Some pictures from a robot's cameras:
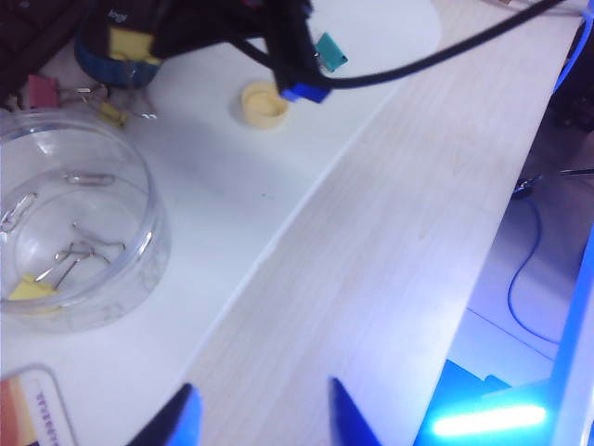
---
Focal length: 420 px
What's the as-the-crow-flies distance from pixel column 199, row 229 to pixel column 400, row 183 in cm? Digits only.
19.1
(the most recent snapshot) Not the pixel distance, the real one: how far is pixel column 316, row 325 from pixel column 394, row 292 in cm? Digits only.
7.0
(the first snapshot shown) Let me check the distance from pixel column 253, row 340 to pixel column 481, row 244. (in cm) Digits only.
21.3
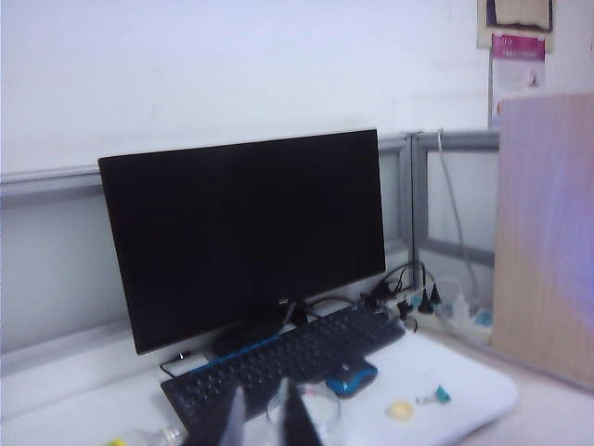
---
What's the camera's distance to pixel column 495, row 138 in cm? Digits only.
91.3
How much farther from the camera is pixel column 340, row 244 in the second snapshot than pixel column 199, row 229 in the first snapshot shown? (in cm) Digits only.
61.8
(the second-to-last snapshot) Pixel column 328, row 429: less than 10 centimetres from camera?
No.
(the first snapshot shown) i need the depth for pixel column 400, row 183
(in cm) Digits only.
37.6
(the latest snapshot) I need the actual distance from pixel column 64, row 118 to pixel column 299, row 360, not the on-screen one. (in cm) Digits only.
56.1
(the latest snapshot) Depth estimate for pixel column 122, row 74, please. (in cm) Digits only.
72.4
